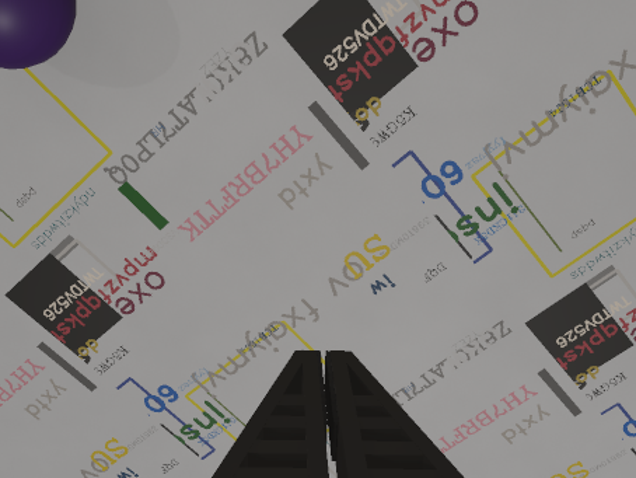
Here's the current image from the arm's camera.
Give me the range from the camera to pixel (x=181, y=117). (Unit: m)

0.220

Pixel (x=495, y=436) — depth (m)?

0.287

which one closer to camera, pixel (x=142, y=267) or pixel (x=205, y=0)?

pixel (x=205, y=0)

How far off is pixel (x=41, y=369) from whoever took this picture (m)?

0.260

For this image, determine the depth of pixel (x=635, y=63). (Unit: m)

0.223

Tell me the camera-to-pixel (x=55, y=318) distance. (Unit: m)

0.250

